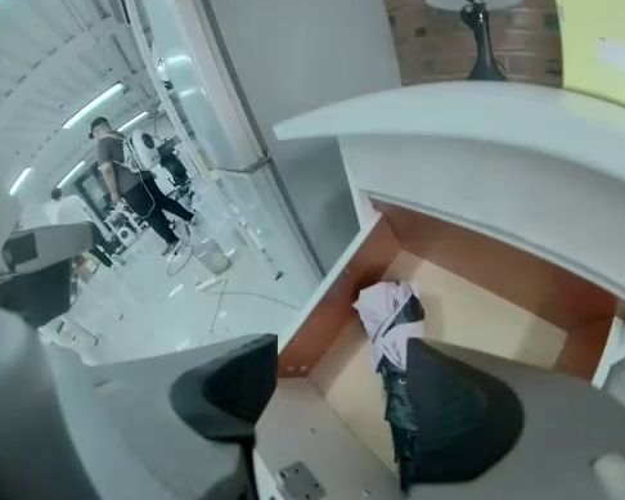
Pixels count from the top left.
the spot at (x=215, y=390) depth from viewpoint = 5.3 centimeters
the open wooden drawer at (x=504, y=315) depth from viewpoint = 17.1 centimeters
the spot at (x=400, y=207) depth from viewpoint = 19.4 centimeters
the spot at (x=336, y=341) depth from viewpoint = 29.0 centimeters
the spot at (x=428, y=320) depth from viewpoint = 23.3 centimeters
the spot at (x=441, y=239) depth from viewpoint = 19.5 centimeters
